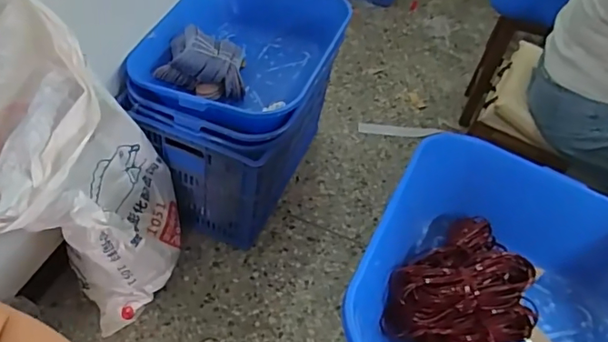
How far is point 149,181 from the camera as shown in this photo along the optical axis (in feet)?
4.61

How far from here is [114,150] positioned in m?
1.28

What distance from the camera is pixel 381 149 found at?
2.10m

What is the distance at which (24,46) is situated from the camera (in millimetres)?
940

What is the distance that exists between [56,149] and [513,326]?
35.13 inches

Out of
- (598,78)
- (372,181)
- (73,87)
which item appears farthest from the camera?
(372,181)

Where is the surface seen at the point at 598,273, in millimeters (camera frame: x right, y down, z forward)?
(541, 189, 1071)

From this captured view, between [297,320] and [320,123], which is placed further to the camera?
[320,123]

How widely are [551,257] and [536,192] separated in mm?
143

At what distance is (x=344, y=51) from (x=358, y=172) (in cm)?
83.8

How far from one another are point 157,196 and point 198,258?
285mm

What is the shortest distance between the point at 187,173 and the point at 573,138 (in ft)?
3.25

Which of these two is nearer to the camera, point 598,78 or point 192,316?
point 598,78

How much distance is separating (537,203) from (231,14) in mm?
1130

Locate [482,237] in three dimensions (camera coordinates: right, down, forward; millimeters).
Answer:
(328, 124, 1047)

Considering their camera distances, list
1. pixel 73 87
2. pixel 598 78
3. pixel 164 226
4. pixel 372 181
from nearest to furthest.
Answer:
pixel 73 87, pixel 598 78, pixel 164 226, pixel 372 181

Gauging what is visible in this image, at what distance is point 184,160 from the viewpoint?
4.802 feet

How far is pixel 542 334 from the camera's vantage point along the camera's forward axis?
0.98 meters

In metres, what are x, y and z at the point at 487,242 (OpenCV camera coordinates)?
(0.340, 0.133, 1.054)

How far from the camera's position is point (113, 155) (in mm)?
1284

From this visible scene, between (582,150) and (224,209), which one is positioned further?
(224,209)

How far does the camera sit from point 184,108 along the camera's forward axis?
53.91 inches

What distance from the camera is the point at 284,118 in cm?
135.1
